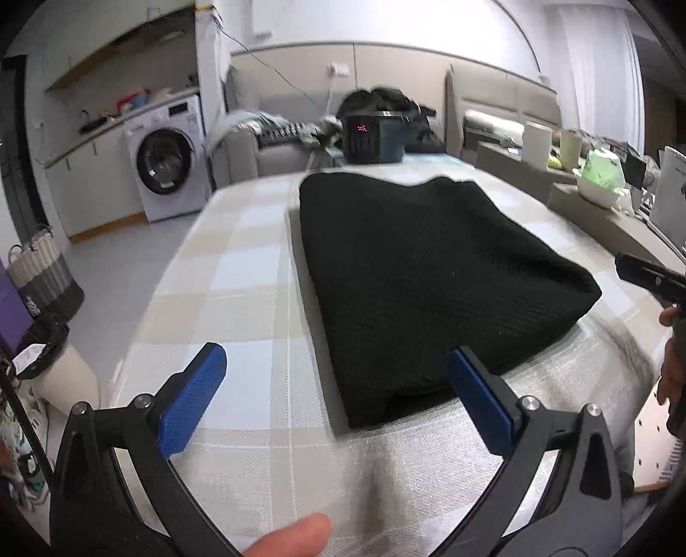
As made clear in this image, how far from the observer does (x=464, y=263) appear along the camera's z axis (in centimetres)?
20.9

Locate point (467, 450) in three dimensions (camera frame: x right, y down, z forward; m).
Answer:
(0.074, 0.103, 0.110)

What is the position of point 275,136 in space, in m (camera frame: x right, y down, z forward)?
(-0.422, -0.923, 1.628)

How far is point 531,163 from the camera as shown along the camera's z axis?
0.58 meters

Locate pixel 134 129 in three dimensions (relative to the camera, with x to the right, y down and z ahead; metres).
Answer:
(-1.481, -1.030, 1.298)

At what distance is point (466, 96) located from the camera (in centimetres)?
208.0

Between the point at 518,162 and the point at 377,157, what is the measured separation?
0.55 m

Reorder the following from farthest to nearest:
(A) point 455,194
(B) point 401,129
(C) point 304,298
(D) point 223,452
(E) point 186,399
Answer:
(B) point 401,129
(A) point 455,194
(C) point 304,298
(D) point 223,452
(E) point 186,399

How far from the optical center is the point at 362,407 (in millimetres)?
128

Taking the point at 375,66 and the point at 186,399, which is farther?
the point at 375,66

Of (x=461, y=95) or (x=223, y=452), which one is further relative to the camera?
(x=461, y=95)

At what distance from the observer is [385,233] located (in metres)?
0.25

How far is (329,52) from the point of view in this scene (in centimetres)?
178.5

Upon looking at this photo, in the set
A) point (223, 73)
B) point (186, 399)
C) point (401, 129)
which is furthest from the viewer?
point (223, 73)

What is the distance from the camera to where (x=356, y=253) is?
23.4 cm

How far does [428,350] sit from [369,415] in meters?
0.05

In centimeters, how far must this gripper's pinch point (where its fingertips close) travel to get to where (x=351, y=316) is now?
4.4

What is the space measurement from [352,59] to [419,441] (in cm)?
266.8

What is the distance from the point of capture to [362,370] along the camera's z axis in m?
0.14

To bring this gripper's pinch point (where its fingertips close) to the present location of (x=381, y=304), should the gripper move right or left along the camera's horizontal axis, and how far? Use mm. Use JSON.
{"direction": "right", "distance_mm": 31}

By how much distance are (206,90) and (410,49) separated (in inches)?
75.78

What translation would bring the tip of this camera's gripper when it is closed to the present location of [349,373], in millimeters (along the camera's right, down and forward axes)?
(8, 23, 10)

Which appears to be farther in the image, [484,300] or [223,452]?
[484,300]

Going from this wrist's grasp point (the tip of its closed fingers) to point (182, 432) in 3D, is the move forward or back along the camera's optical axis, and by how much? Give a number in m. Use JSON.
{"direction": "back", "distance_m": 0.074}

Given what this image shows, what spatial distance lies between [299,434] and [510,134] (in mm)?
2714

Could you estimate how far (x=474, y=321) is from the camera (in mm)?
156

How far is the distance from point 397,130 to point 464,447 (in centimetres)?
109.8
